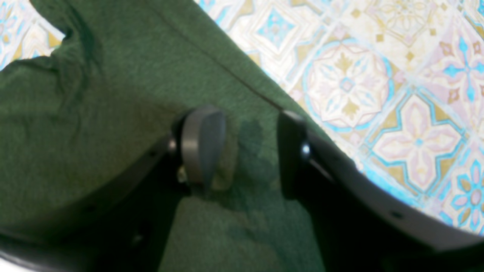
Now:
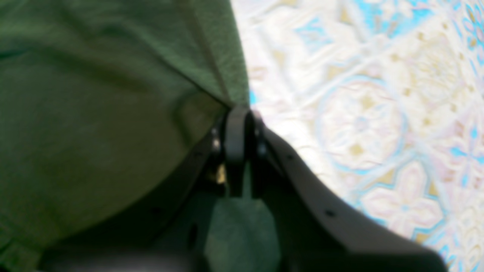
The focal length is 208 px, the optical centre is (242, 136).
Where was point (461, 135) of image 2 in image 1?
[451, 53]
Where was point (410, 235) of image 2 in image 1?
[433, 167]
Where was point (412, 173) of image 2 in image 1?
[414, 108]
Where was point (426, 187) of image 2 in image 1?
[432, 115]
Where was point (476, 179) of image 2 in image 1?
[481, 87]
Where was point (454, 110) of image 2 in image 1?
[434, 33]
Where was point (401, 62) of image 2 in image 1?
[364, 14]
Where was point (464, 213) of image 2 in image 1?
[483, 124]
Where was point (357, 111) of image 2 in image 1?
[339, 75]
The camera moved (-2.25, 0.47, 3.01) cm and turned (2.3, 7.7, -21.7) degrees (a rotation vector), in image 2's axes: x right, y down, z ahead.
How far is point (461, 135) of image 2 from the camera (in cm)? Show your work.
Match in image 1: (451, 53)
Lens distortion: small
Corrected for the turn = (451, 53) rotated by (-2.3, -7.7, 21.7) degrees = (412, 139)
Parallax in x = 412 - 461 = -49 px
Pixels from centre = 412 - 242 = 170 px
Depth = (focal length · move right - pixels from centre · move ahead) / parallax = (208 · (-2.25) - 170 · 3.01) / (-49) = (-468 - 511.7) / (-49) = -979.7 / (-49) = 20.0 cm
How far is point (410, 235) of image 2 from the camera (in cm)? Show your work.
Match in image 1: (433, 167)
Lens distortion: small
Corrected for the turn = (433, 167) rotated by (-2.3, -7.7, 21.7) degrees = (366, 230)
Parallax in x = 366 - 410 = -44 px
Pixels from centre = 366 - 242 = 124 px
Depth = (focal length · move right - pixels from centre · move ahead) / parallax = (208 · (-2.25) - 124 · 3.01) / (-44) = (-468 - 373.24) / (-44) = -841.24 / (-44) = 19.1 cm
